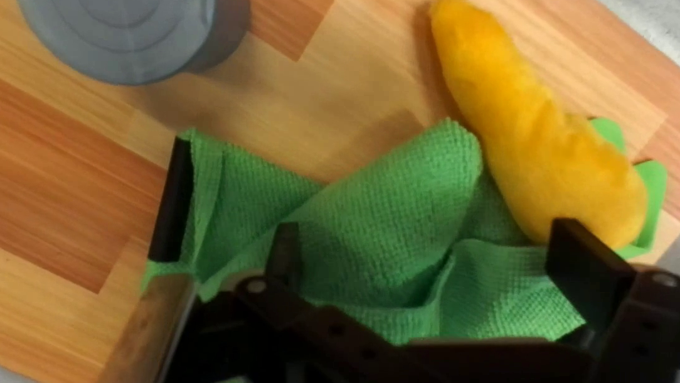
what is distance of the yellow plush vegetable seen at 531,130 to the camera 16.4cm.
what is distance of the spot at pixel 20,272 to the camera 18.9cm.
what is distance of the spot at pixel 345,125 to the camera 18.5cm.
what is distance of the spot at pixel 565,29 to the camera 17.8cm.
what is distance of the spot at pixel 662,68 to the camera 18.3cm.
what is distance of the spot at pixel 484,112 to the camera 17.0cm.
